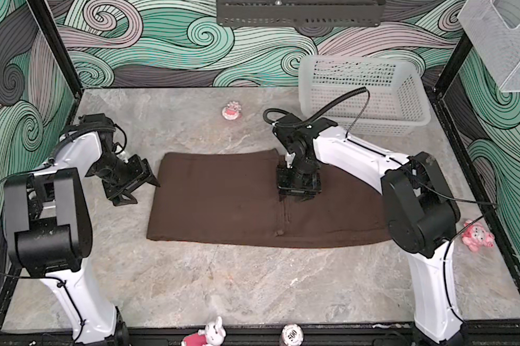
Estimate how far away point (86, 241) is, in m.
0.531
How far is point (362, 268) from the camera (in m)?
0.875
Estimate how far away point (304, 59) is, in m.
1.203
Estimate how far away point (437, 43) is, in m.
1.175
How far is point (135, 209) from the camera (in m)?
0.972
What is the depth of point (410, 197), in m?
0.547
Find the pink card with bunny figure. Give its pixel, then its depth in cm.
(204, 344), 72.0 cm
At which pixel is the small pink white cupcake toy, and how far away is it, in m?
(232, 111), 1.148 m
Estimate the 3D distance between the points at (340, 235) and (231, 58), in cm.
61.3
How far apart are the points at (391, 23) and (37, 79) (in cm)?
101.8
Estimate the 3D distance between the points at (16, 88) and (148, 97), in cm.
38.1
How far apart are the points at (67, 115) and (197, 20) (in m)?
0.527
